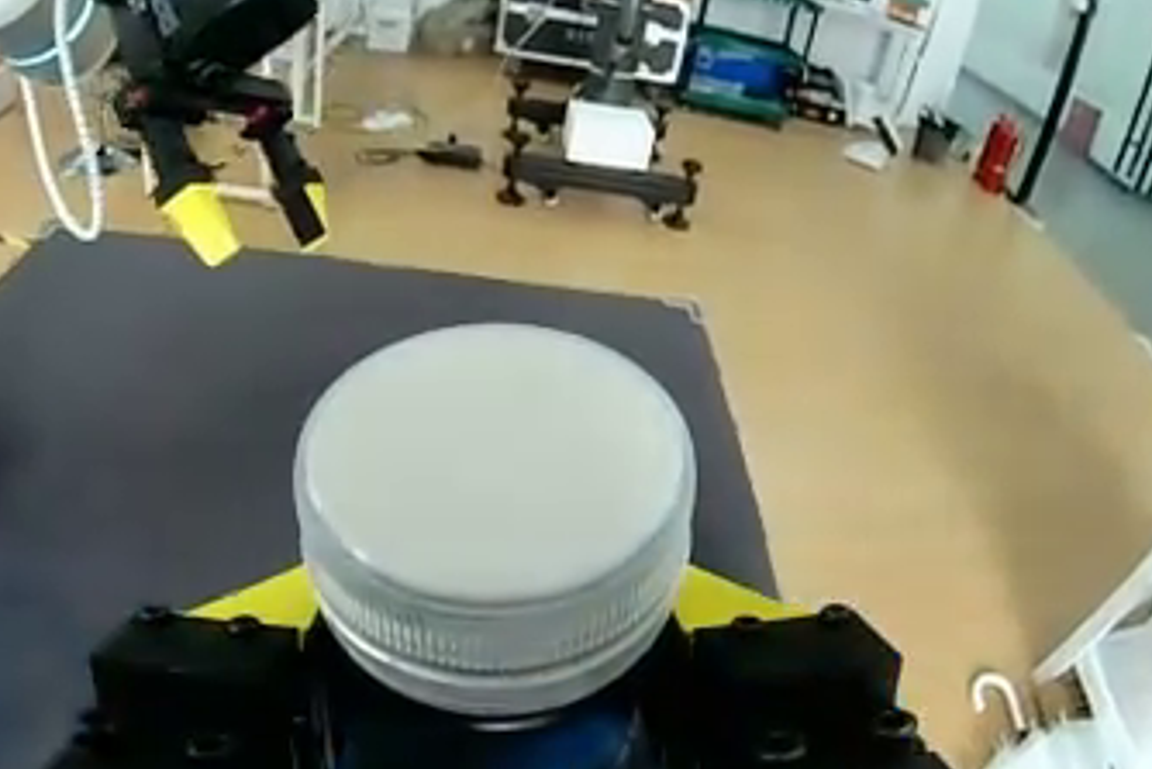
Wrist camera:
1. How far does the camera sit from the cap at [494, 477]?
I'd say 0.074 metres.
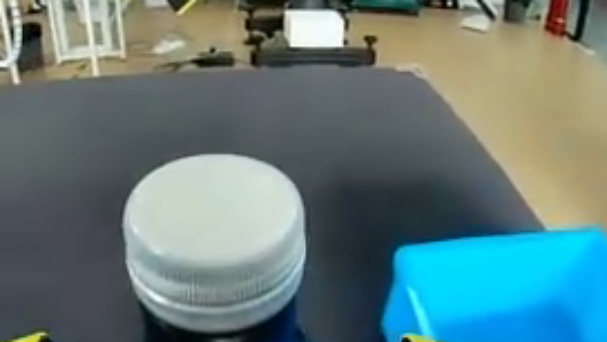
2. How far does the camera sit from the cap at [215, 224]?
I'd say 0.095 metres.
